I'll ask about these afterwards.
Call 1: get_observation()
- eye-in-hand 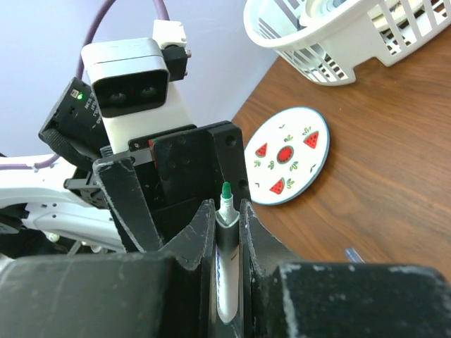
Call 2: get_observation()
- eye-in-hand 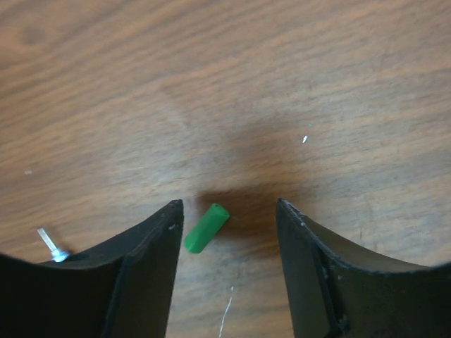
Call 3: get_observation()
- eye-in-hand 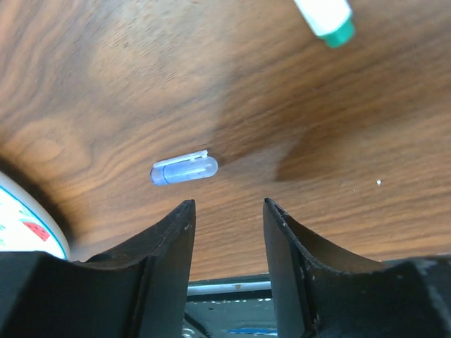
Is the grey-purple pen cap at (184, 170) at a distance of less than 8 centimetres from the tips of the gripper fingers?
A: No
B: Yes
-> B
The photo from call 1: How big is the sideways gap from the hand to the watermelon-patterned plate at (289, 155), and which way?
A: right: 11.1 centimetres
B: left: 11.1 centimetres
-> A
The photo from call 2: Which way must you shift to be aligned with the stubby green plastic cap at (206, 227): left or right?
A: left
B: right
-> A
